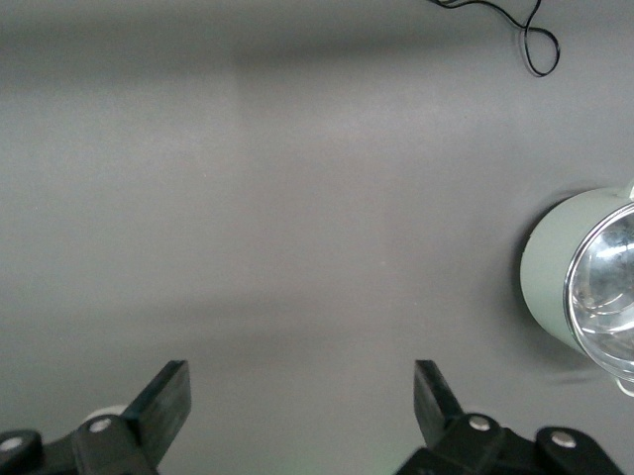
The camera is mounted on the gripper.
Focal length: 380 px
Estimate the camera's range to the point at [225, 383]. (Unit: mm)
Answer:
approx. 644 mm
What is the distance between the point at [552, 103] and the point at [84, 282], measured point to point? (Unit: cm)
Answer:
approx. 78.3 cm
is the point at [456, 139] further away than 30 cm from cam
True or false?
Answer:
true
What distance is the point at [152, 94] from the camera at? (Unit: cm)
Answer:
approx. 57.1 cm
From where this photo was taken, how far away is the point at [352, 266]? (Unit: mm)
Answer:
approx. 611 mm
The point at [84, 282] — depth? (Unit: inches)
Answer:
approx. 24.3 in
